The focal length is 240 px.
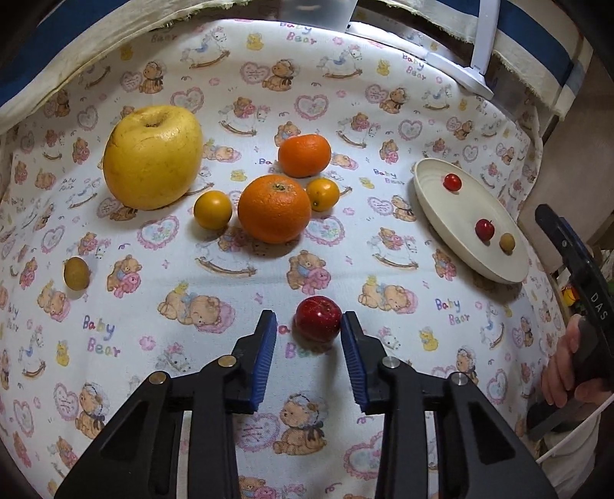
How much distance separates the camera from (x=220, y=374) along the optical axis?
0.070m

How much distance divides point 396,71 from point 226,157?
8.26 inches

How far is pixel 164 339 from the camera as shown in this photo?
0.379ft

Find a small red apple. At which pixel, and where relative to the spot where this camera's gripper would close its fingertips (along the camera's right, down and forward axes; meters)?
(318, 318), offset (0.007, -0.002, -0.008)

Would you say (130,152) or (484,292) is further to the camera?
(484,292)

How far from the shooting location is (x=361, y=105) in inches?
8.70

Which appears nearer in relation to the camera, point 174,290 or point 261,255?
point 174,290

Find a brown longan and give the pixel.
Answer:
(76, 272)

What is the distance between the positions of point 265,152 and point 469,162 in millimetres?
319

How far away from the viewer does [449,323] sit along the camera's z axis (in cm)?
16.0

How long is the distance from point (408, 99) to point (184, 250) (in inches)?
11.14

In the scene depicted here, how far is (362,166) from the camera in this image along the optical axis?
259mm

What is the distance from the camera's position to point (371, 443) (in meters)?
0.103

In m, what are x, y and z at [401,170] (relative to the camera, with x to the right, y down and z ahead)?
(0.126, -0.113, 0.276)

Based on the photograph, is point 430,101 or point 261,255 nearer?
point 261,255

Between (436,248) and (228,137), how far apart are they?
24.3 cm

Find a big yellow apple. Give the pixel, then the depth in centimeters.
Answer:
[153, 157], 12.3 centimeters

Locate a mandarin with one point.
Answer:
(304,155)

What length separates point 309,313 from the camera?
12.4 cm

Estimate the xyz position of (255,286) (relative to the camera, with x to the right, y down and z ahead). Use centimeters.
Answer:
(-3.2, 1.9, 14.9)

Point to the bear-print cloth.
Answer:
(230, 299)

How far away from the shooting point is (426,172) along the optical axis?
265 millimetres
